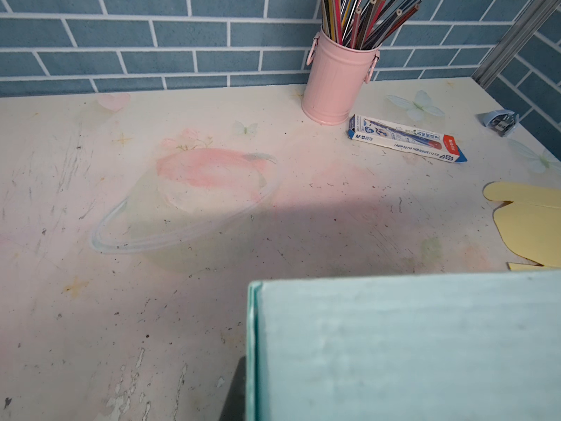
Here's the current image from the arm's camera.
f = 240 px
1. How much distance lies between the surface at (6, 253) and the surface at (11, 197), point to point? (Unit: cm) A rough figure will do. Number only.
8
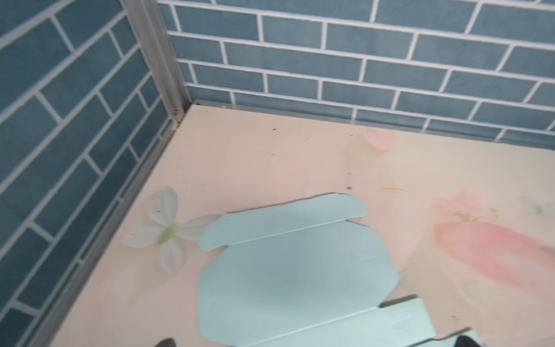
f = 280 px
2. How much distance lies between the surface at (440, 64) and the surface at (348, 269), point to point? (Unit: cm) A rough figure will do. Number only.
31
